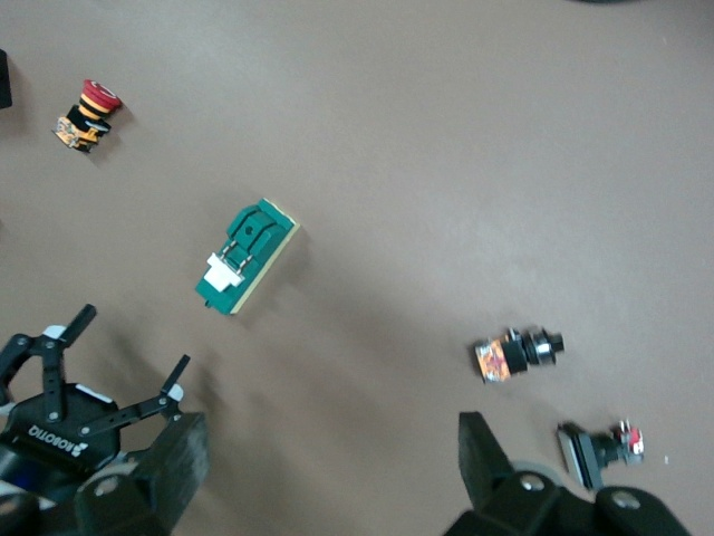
What is the distance between the camera and the surface at (441, 305)? Round it.
0.42 m
How far is the surface at (20, 118) located from the surface at (375, 159)? Round it.
0.45 m
Camera distance of the surface at (96, 377)? Round it.
0.50 m
Which is the more distant of the surface at (685, 286) and the surface at (20, 118)?
the surface at (20, 118)
If you stretched a string from the surface at (423, 73) straight to the surface at (685, 286), how long would it be? Round it.
0.31 m
What is the distance between the camera and the surface at (581, 251)? Round it.
0.40 m
I want to know how far the surface at (375, 159) is from the camera. Round it.
0.44 m
Now find how far the surface at (441, 305) is from the surface at (581, 251). Round it.
0.14 m
